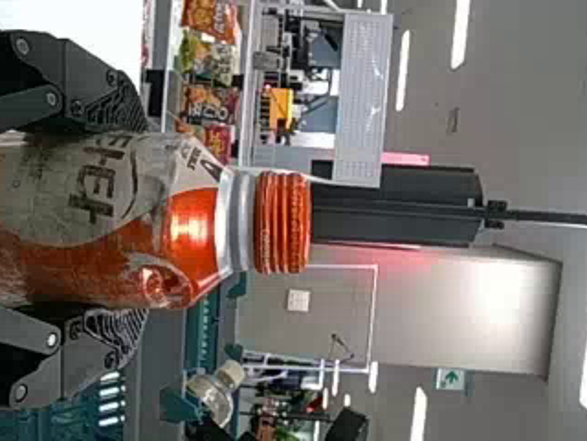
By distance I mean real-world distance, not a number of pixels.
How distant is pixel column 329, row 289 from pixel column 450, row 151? 264.2 cm
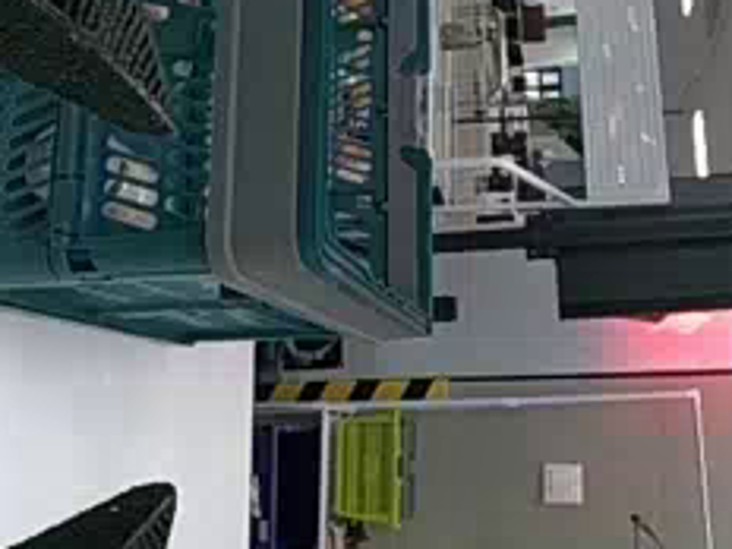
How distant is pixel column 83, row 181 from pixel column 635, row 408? 210.0 cm
